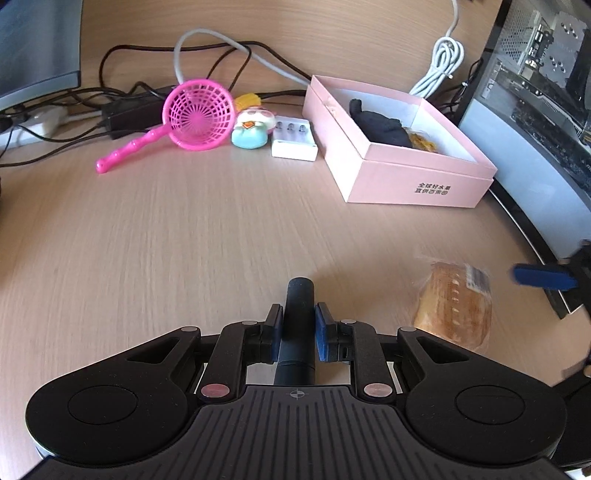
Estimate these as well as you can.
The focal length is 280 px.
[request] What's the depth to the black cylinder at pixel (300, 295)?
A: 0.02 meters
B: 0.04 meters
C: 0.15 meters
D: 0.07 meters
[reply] C
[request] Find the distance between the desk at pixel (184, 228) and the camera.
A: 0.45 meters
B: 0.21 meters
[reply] B
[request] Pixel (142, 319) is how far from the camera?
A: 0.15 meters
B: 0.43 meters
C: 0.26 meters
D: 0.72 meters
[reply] A
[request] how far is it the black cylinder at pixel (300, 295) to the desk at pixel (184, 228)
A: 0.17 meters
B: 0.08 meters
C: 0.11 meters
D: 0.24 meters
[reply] C
